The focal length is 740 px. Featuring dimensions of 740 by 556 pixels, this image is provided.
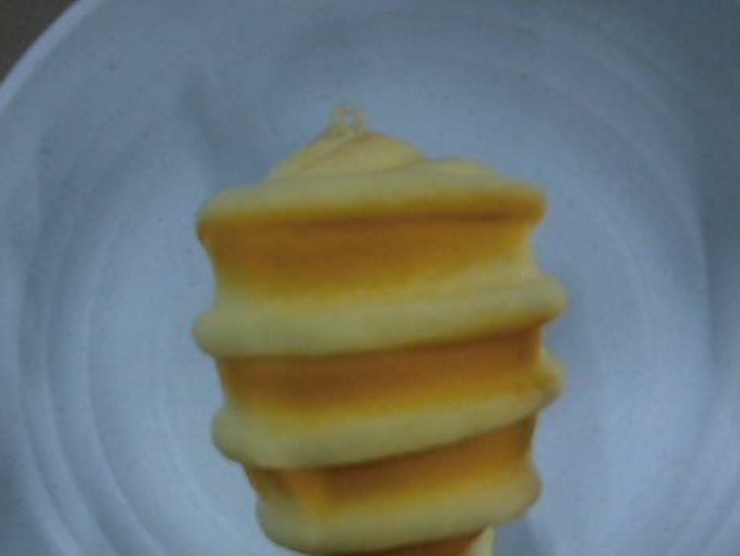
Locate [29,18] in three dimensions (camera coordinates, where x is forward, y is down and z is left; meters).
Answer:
(0.151, -0.054, 0.070)

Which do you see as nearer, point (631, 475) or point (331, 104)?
point (331, 104)

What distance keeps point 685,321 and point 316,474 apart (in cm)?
9.9

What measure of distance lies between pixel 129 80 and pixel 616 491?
147mm

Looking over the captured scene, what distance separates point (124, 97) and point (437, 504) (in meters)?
0.096

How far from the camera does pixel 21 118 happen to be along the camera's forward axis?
0.132 metres

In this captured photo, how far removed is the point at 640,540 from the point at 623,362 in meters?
0.049

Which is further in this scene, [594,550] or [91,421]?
[594,550]

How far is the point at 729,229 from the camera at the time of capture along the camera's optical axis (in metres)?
0.168

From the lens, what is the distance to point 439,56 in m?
0.157

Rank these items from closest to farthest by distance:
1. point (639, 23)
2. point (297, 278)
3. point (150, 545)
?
point (297, 278)
point (639, 23)
point (150, 545)

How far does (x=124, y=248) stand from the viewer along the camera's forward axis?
0.159 meters

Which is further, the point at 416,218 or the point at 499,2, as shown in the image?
the point at 499,2

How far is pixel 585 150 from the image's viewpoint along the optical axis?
0.165 m

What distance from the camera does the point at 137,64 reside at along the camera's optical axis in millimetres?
140

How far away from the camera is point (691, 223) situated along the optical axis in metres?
0.171

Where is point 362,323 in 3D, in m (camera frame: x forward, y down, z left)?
(0.118, 0.007, 0.001)

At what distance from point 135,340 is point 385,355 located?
0.235 ft

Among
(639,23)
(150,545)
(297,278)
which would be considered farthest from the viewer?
(150,545)

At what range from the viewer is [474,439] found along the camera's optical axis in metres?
0.127

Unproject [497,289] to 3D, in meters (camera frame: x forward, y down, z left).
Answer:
(0.126, 0.002, -0.022)

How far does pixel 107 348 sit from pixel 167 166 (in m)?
0.044

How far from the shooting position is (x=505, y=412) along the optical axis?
126mm
